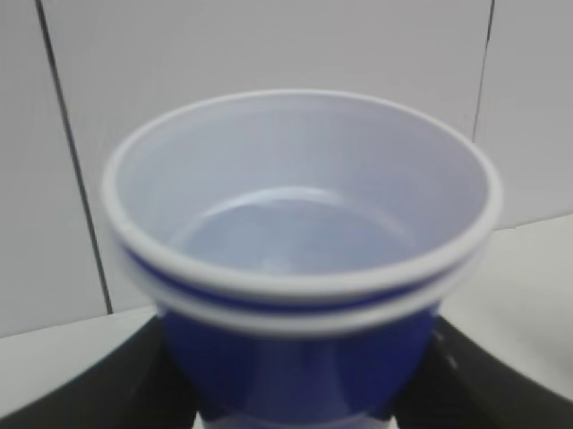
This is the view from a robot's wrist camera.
between the spot at x=572, y=296 and the spot at x=532, y=224 which is further from camera
Answer in JSON. Answer: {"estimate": "spot at x=532, y=224"}
which one is more distant the spot at x=76, y=249 or the spot at x=128, y=375
Answer in JSON. Answer: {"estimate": "spot at x=76, y=249"}
the spot at x=532, y=300 vs the spot at x=139, y=91, which is further away
Answer in JSON. Answer: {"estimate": "spot at x=532, y=300"}
